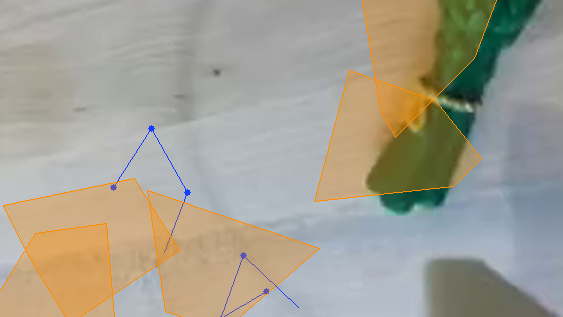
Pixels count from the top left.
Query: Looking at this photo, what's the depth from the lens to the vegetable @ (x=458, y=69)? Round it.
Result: Its depth is about 10 inches.
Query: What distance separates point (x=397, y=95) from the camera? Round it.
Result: 11 inches or so.
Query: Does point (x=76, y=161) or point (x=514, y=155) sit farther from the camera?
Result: I think point (x=76, y=161).
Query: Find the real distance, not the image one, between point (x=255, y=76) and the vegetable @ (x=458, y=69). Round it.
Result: Around 3 inches, point to point.
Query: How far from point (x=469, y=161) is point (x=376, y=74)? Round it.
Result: It comes to 2 inches.
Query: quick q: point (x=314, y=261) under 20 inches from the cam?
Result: Yes.
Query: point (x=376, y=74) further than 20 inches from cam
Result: No.
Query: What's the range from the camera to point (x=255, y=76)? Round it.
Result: Roughly 12 inches.
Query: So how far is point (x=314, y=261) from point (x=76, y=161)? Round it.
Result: 4 inches or so.
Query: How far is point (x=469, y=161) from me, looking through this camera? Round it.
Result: That's 11 inches.
